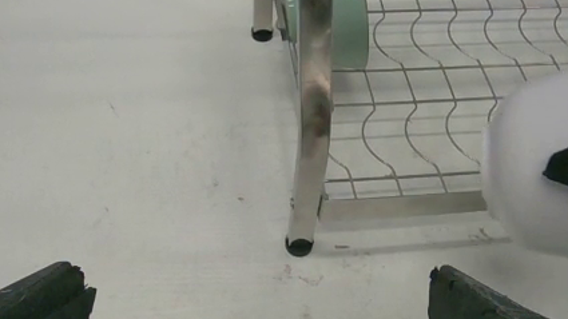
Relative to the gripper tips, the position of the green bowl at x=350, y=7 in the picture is higher.
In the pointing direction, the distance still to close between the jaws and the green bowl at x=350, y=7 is 34 cm.
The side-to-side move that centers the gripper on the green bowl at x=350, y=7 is 6 cm to the right.
